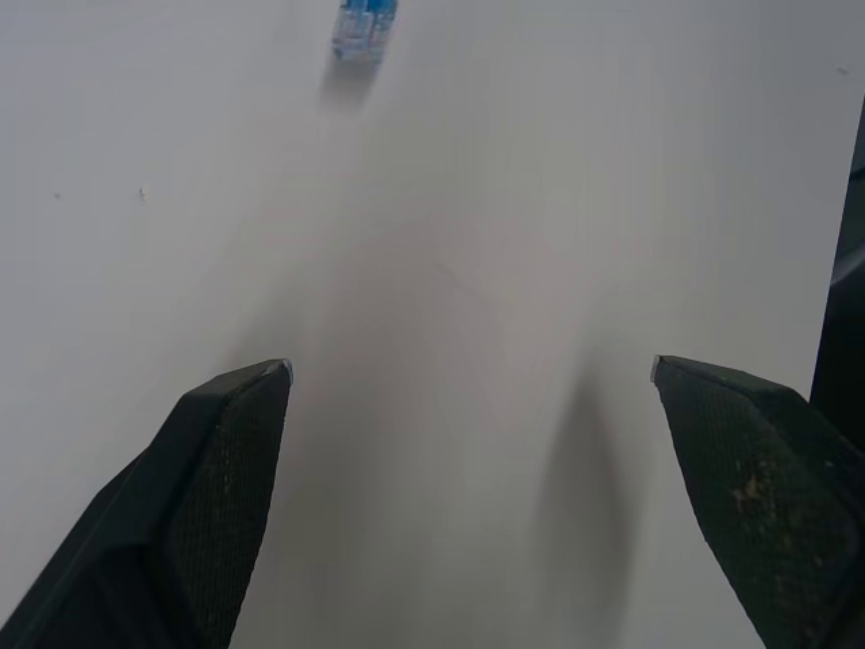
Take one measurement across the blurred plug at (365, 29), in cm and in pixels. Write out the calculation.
True size ≈ 1.5 cm
Opposite edges: (337, 22), (388, 35)
Size in pixels = √((388 - 337)² + (35 - 22)²) = 53 px
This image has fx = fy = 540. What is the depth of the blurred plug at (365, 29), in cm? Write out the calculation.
Depth = focal length × true size / size in pixels = 540 × 1.5 / 53 = 15.3 cm
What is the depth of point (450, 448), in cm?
11.7
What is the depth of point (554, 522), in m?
0.115
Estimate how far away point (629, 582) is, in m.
0.112
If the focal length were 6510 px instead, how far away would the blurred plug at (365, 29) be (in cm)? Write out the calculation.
Depth = focal length × true size / size in pixels = 6510 × 1.5 / 53 = 184.2 cm
